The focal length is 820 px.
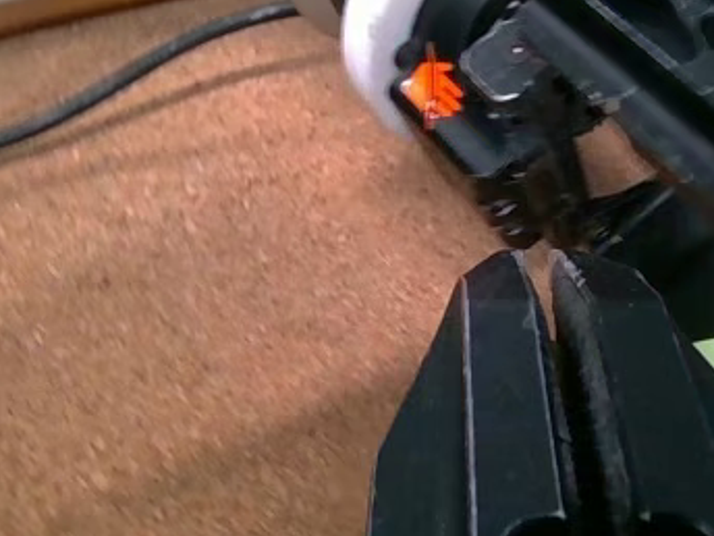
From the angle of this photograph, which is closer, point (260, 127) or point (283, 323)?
point (283, 323)

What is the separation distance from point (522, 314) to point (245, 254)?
150 mm

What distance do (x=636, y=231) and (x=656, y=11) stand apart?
3.6 cm

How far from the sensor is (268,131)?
0.819ft

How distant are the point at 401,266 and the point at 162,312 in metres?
0.061

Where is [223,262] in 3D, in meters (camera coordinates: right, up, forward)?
(-0.034, 0.001, 0.217)

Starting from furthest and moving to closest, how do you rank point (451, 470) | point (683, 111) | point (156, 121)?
1. point (156, 121)
2. point (683, 111)
3. point (451, 470)

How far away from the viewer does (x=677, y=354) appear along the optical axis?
69 millimetres

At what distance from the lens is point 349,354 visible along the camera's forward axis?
0.201 meters

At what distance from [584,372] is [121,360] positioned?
5.71 inches

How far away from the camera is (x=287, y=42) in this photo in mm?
278

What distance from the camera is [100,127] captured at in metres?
0.247

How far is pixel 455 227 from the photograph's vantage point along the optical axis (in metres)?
0.230

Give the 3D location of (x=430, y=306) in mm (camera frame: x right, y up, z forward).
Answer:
(19, -10, 212)

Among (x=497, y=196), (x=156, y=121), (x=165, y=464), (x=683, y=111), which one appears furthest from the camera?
(x=156, y=121)

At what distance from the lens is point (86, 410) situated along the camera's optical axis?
188 millimetres

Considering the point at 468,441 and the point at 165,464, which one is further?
the point at 165,464

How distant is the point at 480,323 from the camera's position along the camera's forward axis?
77mm

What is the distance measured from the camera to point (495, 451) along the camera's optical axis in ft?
0.207

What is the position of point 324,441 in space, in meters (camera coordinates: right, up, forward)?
(-0.007, -0.039, 0.186)

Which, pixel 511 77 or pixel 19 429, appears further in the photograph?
pixel 19 429

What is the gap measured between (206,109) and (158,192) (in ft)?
0.120
